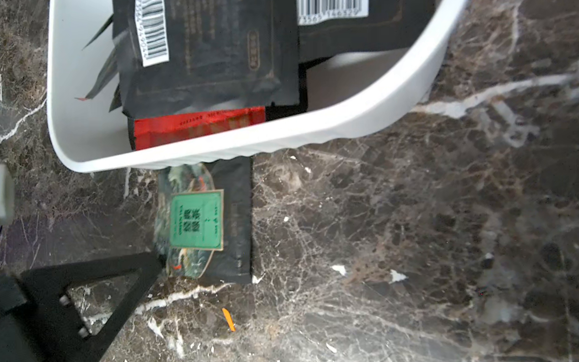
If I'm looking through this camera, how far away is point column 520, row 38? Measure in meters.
0.144 meters

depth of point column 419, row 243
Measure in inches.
5.9 inches

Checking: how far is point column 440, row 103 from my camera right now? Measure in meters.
0.154 meters

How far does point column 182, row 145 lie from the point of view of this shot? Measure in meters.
0.138 meters

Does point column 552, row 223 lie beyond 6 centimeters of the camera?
yes

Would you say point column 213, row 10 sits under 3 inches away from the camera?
no

